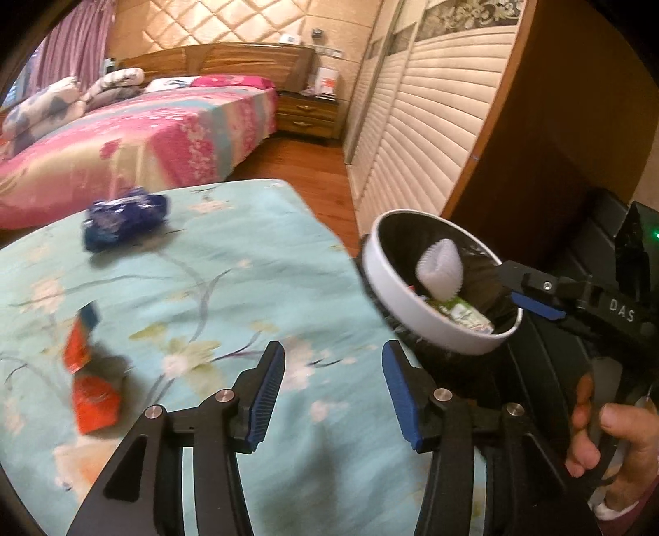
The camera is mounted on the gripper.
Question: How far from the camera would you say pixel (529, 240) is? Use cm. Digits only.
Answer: 35.9

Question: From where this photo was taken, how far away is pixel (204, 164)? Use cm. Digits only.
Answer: 64.8

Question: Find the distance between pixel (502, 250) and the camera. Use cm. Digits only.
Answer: 37.8

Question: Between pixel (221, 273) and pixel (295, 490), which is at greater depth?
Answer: pixel (221, 273)

